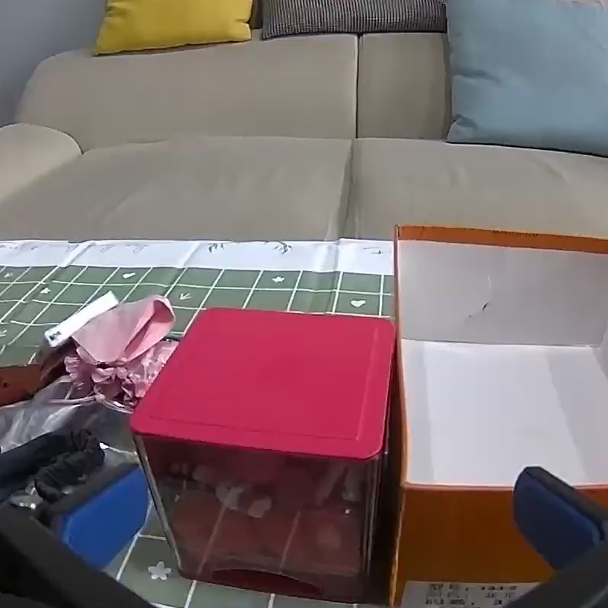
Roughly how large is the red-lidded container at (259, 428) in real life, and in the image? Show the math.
Real size ≈ 15.8 cm
Edges: (244, 587), (269, 311)
Size in the image = √((269 − 244)² + (587 − 311)²) = 277 px
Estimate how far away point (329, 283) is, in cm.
62.2
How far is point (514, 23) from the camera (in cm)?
112.1
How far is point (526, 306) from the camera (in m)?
0.485
